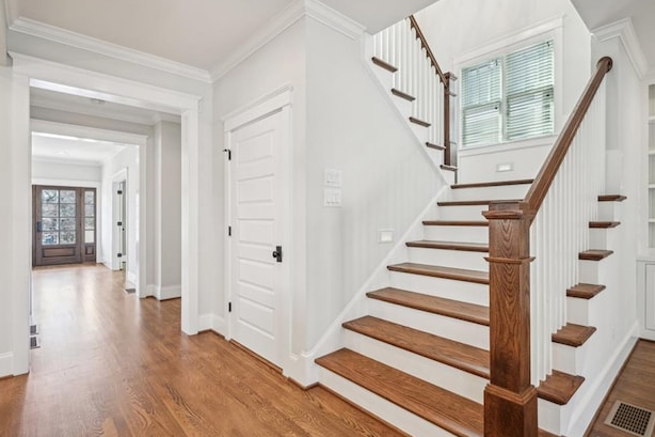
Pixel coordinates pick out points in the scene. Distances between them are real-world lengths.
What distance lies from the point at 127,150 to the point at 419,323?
660 cm

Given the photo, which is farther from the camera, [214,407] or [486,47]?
[486,47]

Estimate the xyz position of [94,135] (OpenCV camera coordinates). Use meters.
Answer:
(-3.22, -1.15, 4.64)

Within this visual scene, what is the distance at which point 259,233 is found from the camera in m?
2.94

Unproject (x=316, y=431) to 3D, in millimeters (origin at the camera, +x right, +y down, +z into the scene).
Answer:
(-65, 1214, 1918)

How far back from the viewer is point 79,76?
113 inches

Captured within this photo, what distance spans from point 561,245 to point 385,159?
1568 mm

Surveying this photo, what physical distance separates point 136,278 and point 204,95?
380 cm

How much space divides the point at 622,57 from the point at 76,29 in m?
4.43

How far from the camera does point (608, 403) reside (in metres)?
2.16

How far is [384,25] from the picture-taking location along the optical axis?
2773mm

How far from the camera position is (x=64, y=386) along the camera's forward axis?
95.6 inches

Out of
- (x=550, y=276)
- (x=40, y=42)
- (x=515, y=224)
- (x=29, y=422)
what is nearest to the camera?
(x=515, y=224)

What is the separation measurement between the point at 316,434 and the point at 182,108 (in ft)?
10.3

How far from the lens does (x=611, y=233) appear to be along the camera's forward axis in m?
2.39

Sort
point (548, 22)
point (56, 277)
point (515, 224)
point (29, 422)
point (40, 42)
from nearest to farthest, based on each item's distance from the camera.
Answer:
point (515, 224)
point (29, 422)
point (40, 42)
point (548, 22)
point (56, 277)

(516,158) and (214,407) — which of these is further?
(516,158)

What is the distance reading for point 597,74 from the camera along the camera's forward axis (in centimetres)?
250

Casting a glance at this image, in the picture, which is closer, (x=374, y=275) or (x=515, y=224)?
(x=515, y=224)

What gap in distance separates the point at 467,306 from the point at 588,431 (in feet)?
2.88

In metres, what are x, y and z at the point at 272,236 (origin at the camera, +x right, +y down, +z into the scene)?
(-0.45, 0.15, 2.77)

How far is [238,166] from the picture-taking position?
10.7ft

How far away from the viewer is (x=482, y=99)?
487 centimetres
